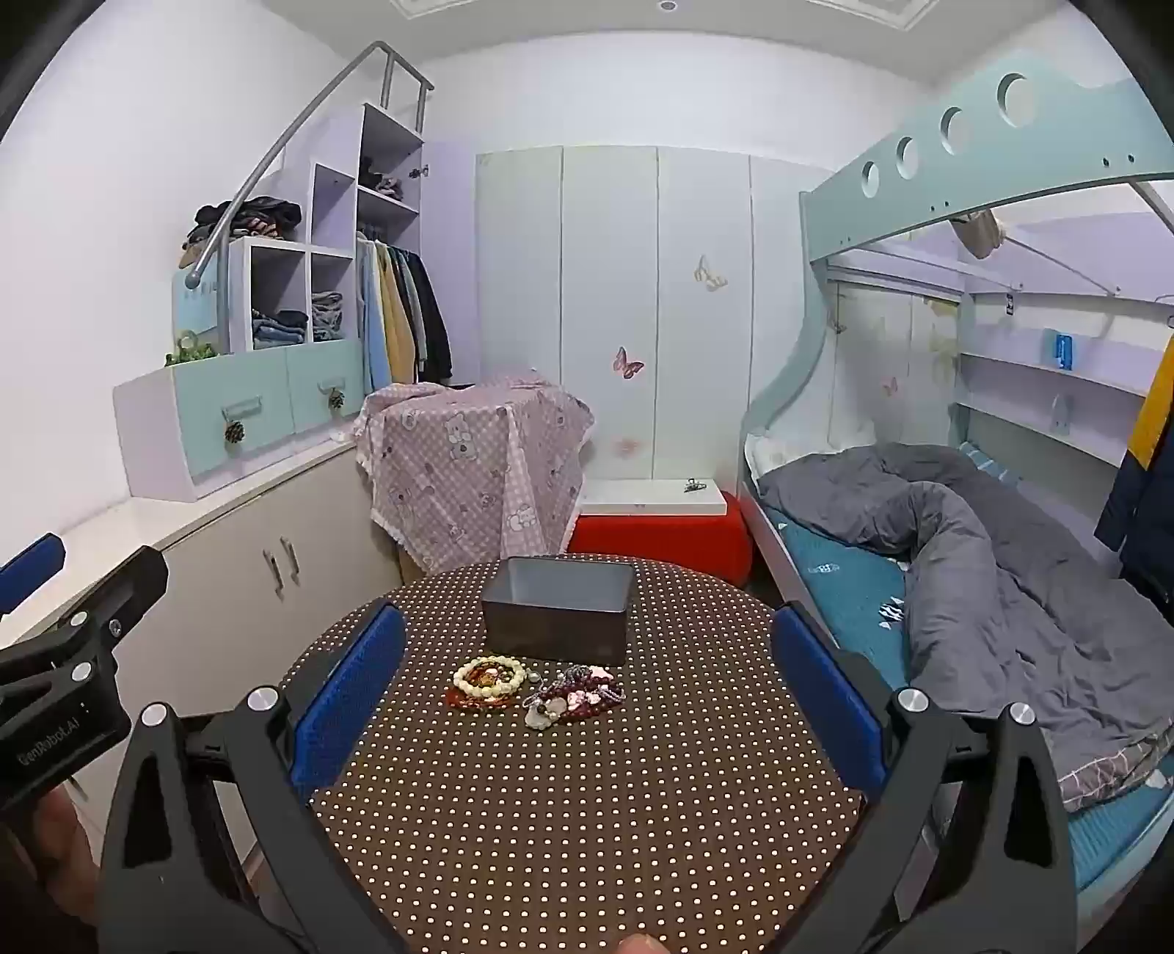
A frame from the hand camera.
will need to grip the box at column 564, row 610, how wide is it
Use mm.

approximately 139 mm

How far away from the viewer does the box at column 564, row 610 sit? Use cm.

approximately 40.9 cm

